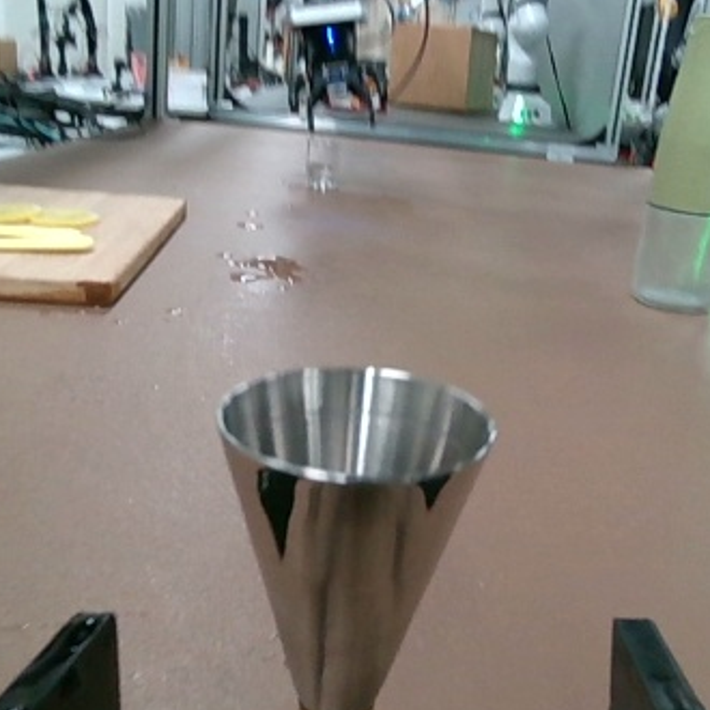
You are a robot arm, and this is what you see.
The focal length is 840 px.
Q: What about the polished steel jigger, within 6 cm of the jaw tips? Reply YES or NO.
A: YES.
